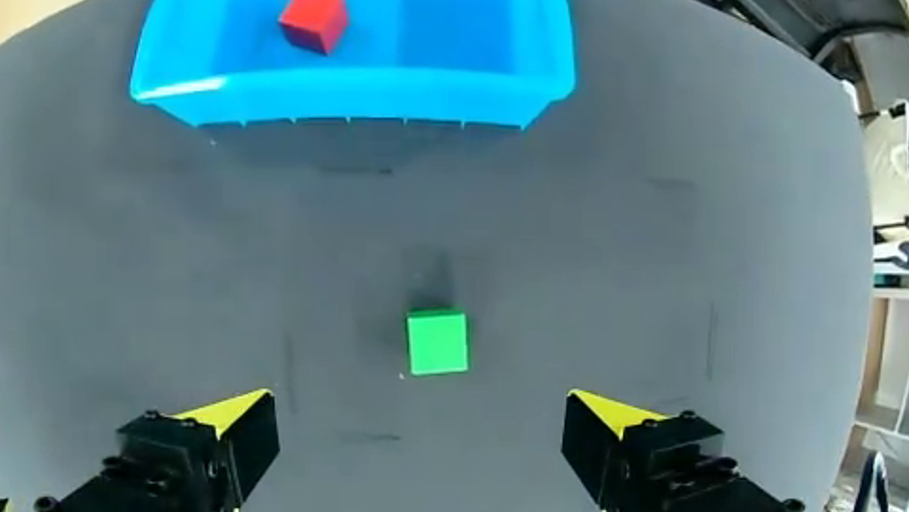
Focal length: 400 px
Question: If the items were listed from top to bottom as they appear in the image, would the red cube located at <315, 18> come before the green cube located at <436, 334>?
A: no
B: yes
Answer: B

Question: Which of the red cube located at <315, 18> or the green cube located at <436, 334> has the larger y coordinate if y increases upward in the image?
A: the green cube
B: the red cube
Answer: B

